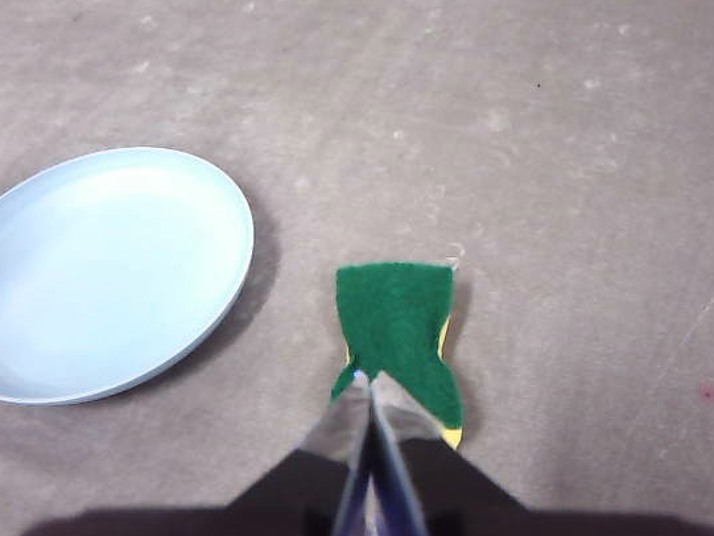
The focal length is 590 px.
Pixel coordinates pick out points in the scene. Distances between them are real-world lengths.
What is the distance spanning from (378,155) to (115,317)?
0.21m

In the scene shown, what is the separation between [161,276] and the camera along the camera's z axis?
385 mm

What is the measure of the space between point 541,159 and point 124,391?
1.032ft

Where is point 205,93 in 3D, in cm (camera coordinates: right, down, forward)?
(-12.8, -14.8, 51.1)

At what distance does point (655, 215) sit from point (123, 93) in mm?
433

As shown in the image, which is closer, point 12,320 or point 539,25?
point 12,320

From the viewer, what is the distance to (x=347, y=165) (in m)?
0.44

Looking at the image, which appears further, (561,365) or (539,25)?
(539,25)

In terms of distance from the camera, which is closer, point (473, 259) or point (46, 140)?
point (473, 259)

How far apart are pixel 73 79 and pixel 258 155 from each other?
8.33 inches

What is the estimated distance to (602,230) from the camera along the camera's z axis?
1.246 feet

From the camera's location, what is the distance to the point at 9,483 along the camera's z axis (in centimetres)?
31.6

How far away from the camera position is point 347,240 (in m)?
0.40

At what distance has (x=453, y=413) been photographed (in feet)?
0.93

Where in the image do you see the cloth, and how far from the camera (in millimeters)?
(396, 324), 312 millimeters

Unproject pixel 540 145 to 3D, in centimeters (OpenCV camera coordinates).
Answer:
(13.4, -8.9, 43.3)

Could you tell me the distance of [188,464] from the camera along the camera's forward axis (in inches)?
12.33

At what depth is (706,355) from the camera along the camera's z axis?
0.32 m
